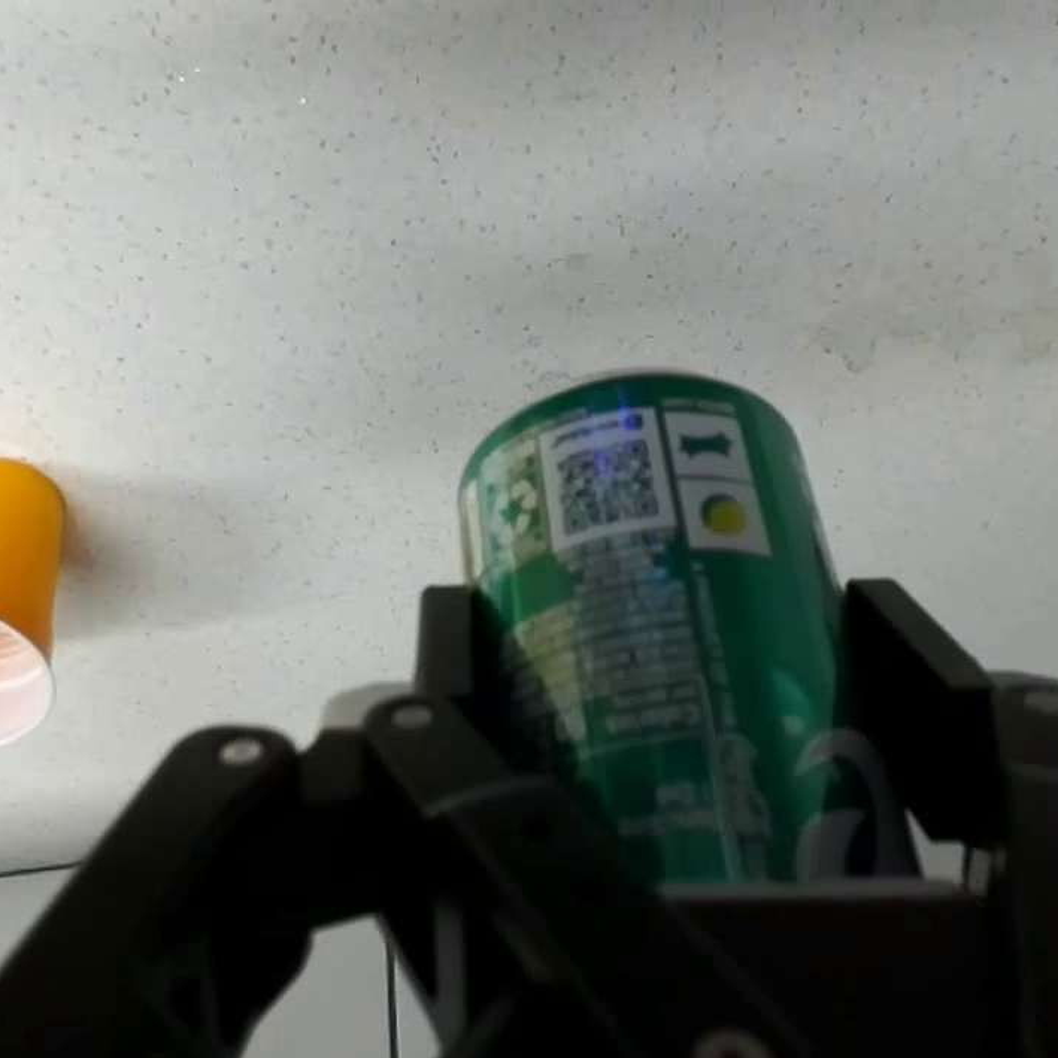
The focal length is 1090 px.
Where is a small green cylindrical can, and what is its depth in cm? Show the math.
Position in the image: (646, 554)
Endpoints: (507, 695), (839, 601)
Size in the image = √((839 - 507)² + (695 - 601)²) = 345 px
Actual size ≈ 4.7 cm
Depth = focal length × actual size / size in the image = 1090 × 4.7 / 345 = 14.8 cm
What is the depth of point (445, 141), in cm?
44.4
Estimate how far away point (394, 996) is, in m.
0.641
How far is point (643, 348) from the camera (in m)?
0.513
